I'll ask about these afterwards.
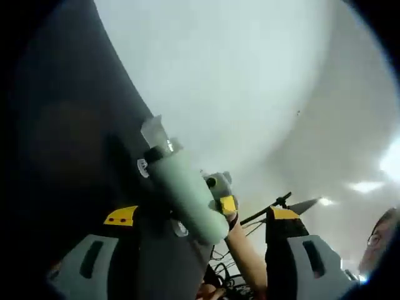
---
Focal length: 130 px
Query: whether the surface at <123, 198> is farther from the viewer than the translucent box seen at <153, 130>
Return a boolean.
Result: false
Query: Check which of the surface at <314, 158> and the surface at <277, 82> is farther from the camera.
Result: the surface at <314, 158>
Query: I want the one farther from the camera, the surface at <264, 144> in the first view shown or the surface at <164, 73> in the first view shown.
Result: the surface at <264, 144> in the first view shown
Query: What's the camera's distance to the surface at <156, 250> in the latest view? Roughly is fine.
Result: around 0.14 m
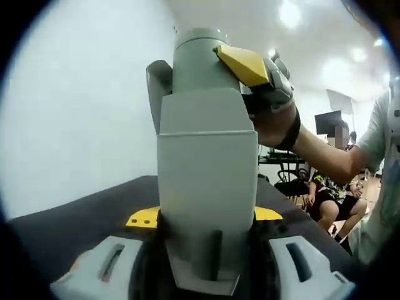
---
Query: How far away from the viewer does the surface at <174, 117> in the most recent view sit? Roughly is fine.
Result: around 0.09 m
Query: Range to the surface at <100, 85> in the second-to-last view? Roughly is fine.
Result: around 0.16 m
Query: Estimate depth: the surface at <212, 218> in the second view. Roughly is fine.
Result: around 0.08 m
